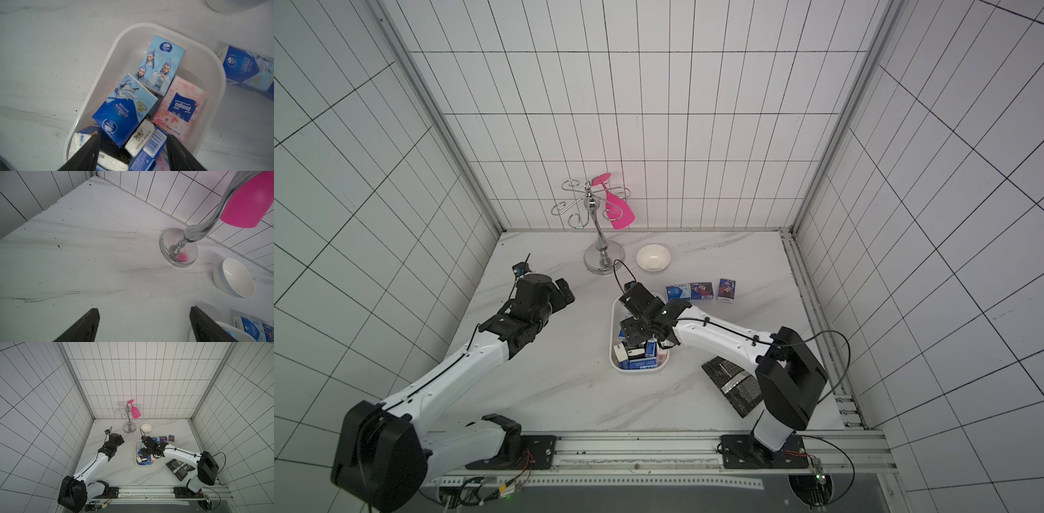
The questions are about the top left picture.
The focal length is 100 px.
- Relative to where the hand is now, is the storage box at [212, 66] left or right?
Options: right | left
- right
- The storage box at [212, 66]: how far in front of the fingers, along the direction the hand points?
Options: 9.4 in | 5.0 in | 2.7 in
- 2.7 in
